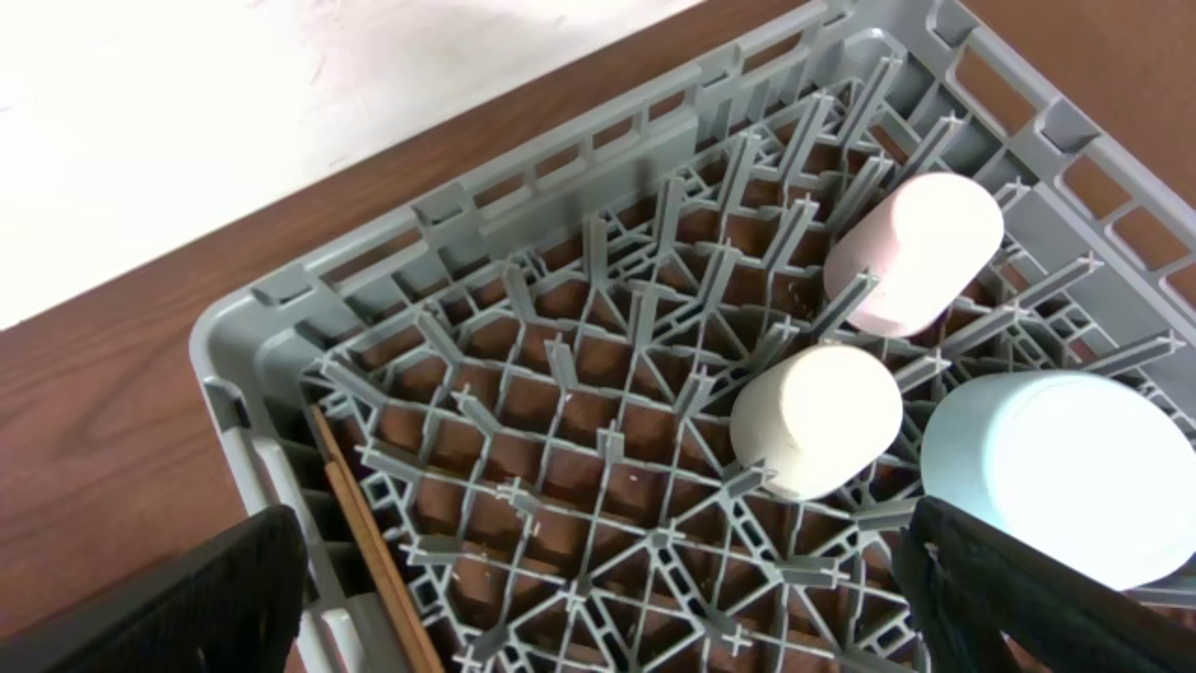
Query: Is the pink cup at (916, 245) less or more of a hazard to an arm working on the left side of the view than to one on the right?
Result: less
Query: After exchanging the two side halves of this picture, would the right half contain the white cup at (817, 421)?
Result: no
